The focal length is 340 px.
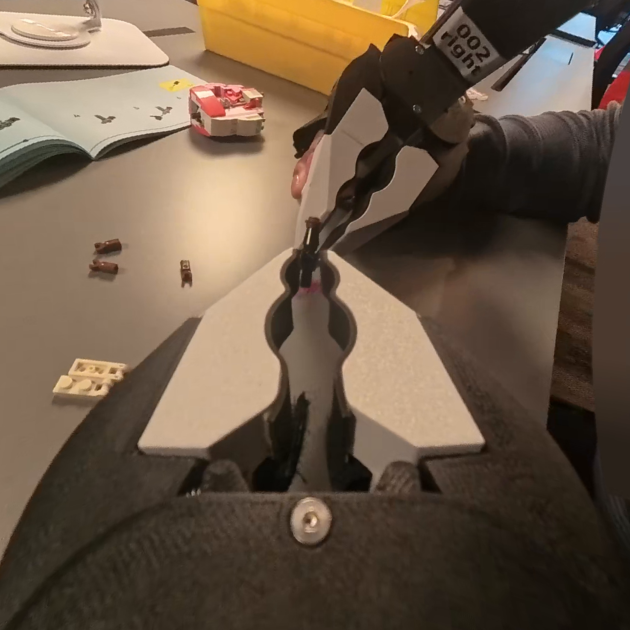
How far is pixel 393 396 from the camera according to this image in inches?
2.96

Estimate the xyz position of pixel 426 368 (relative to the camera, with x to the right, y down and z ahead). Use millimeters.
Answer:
(26, 12, 82)

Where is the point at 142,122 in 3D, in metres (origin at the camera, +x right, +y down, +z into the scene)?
(-0.156, -0.175, 0.297)

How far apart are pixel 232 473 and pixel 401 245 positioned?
0.798ft

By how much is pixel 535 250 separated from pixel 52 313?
365 millimetres

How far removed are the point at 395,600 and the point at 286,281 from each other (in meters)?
0.084

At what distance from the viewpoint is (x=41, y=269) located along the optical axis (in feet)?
0.629

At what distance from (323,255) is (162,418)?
0.080 meters

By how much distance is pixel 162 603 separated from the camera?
0.046 meters

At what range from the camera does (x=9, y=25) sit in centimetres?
35.6

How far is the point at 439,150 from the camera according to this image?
0.663 ft

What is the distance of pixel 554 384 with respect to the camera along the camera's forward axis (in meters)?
1.104

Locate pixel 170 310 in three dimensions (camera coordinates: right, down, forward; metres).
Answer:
(-0.081, -0.004, 0.194)

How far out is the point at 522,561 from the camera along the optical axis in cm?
4.9

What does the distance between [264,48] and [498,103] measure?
1.282 feet

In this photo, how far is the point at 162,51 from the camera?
1.378 ft

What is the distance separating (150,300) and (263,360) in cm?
13.9

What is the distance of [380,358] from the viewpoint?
84mm
